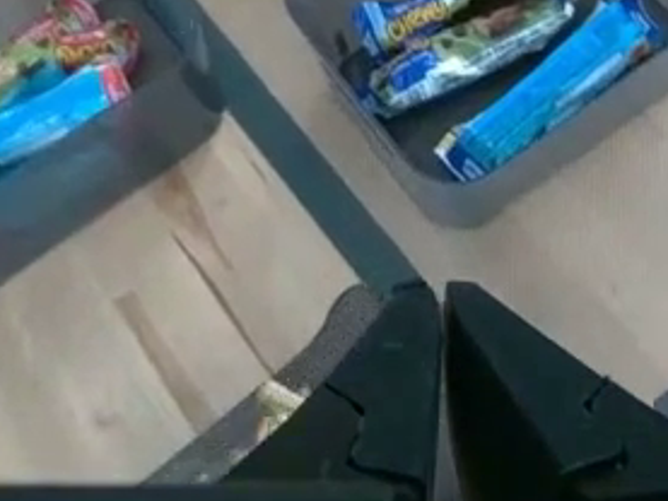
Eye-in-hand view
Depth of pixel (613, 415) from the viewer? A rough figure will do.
Somewhere near 69 mm.
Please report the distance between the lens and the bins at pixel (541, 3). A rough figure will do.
Its depth is about 401 mm.
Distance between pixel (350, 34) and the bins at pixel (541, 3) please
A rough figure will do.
~102 mm
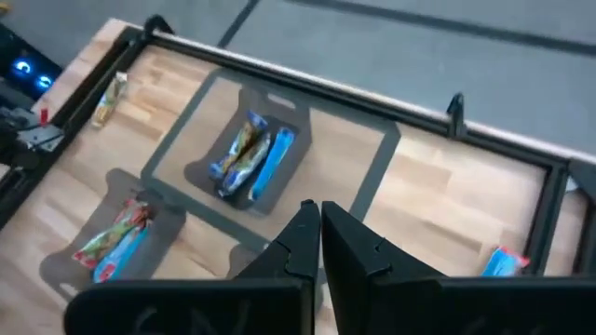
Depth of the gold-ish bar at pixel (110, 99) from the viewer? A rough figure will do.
Somewhere near 669 mm.
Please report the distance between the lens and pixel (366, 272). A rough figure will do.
Its depth is about 63 mm.
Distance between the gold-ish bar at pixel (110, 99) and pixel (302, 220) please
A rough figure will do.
~732 mm
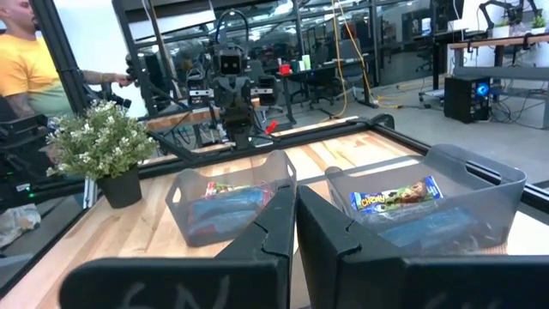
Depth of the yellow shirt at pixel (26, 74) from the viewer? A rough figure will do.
Somewhere near 1686 mm.
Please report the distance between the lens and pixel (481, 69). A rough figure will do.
Its depth is about 3128 mm.
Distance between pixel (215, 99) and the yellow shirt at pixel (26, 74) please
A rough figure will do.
~1815 mm
